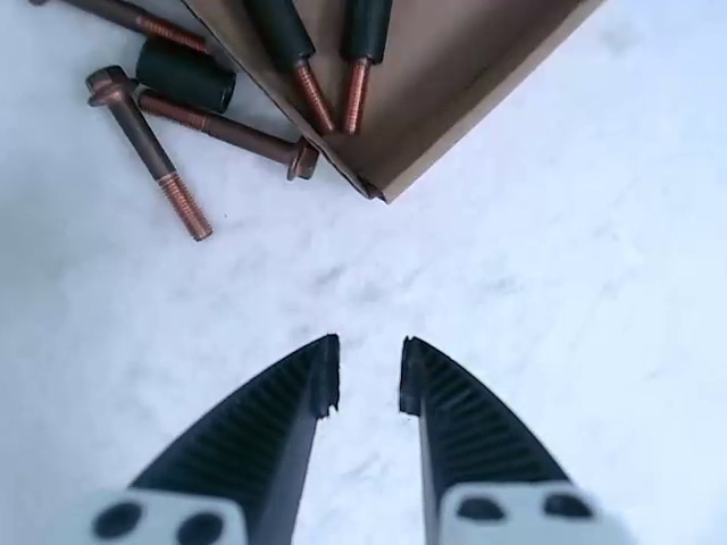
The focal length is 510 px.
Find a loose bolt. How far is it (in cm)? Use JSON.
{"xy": [153, 152], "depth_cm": 21.1}
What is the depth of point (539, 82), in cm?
24.1
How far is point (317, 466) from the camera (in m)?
0.257
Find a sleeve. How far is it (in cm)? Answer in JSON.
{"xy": [184, 73], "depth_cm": 20.2}
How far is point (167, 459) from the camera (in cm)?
8.8
